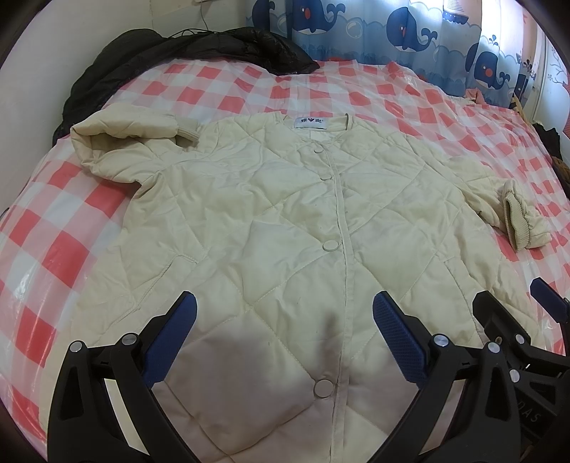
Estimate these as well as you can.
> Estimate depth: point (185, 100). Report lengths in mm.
approximately 372 millimeters
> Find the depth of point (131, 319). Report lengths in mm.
approximately 136 millimeters
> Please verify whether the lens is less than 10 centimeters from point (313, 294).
no
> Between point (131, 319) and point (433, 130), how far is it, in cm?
approximately 66.7 centimeters
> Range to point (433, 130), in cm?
approximately 41.9 centimeters
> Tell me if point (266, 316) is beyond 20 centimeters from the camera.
no
